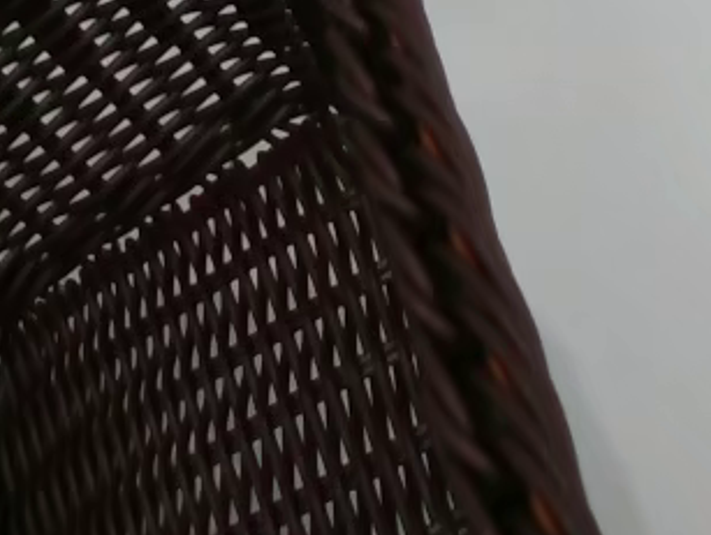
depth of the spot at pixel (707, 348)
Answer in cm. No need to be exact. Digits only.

43

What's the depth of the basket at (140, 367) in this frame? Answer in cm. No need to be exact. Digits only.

39

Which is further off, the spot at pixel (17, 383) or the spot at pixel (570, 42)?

spot at pixel (570, 42)

